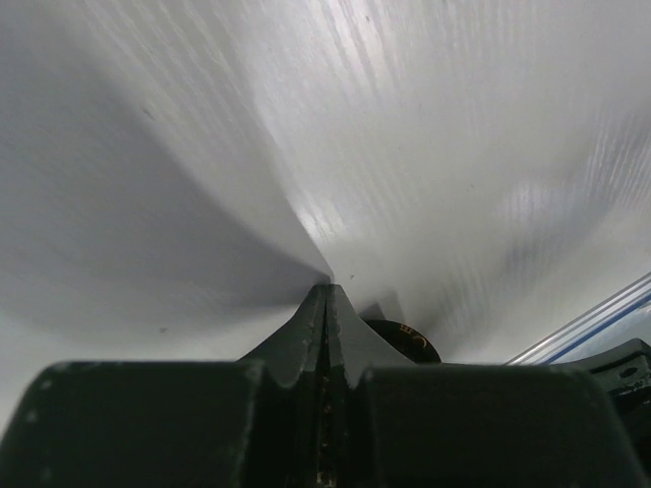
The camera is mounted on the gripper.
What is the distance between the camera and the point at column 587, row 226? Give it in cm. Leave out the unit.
21.0

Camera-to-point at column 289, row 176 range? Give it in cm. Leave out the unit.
10.6

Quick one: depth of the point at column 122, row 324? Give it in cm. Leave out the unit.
11.5

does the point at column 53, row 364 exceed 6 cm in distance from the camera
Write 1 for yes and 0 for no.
1

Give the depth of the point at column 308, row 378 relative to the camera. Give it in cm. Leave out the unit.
7.0

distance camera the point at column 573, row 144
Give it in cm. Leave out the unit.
15.2

